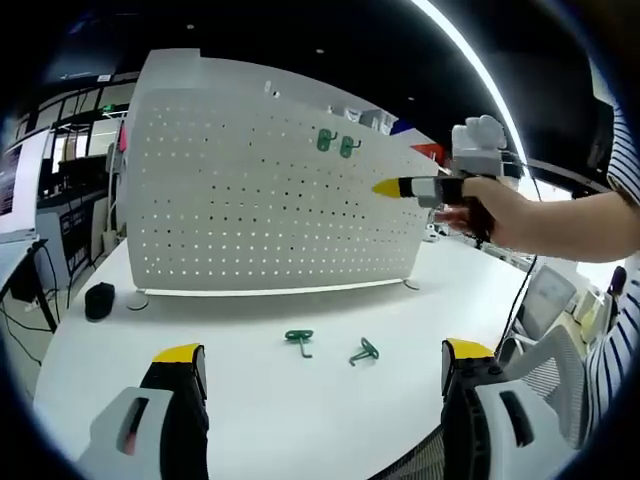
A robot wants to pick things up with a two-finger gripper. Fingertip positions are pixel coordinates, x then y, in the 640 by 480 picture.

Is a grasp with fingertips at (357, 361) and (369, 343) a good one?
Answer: Yes

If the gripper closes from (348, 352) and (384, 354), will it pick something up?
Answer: Yes

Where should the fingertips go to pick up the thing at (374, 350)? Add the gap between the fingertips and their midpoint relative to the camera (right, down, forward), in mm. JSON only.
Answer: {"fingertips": [[353, 343], [382, 362]], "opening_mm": 59, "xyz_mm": [72, 167, 298]}

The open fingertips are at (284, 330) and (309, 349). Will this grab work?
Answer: Yes

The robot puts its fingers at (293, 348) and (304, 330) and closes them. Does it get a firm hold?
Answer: Yes

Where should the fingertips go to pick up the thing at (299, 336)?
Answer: [[270, 337], [326, 340]]

